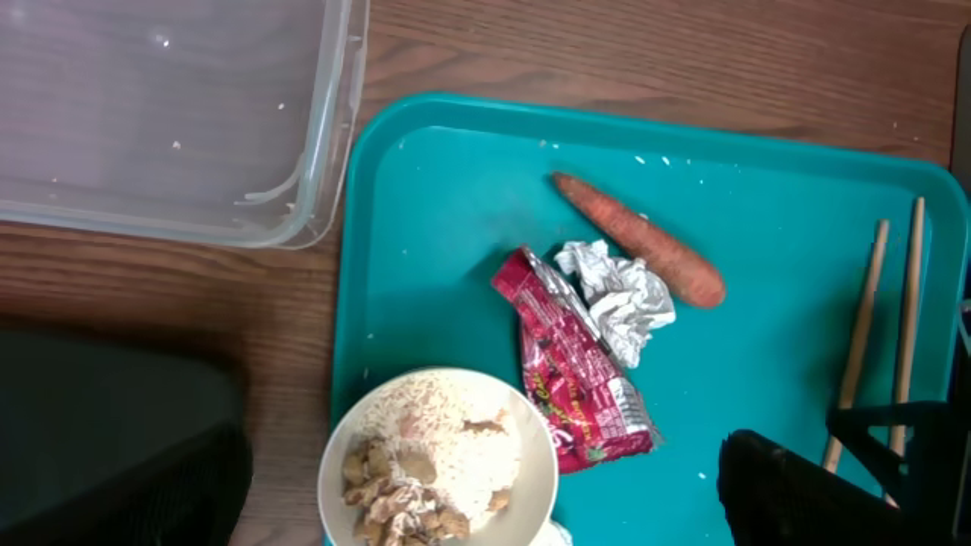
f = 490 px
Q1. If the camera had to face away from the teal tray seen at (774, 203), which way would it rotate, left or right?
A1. Left.

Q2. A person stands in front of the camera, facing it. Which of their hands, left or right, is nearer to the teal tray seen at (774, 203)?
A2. Left.

